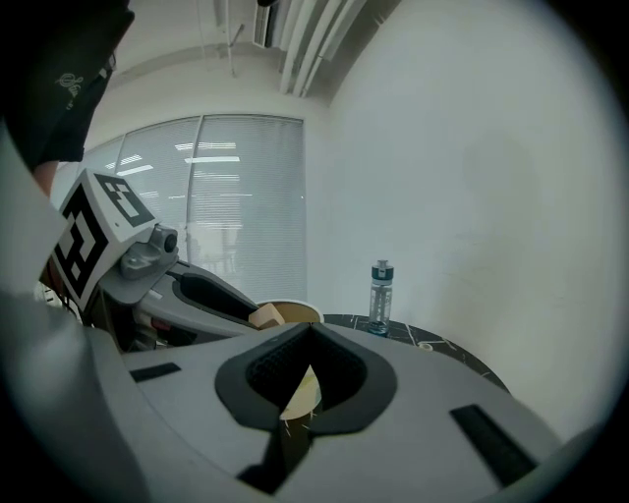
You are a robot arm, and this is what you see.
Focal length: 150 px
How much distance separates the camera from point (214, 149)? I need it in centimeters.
About 110.0 cm.
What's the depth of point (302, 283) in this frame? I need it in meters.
About 1.420 m.
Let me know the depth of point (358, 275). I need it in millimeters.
About 990 mm.
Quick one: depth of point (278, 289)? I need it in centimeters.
About 135.7 cm.
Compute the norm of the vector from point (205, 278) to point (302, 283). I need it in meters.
About 1.318 m.
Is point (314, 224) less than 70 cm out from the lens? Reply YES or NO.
NO.
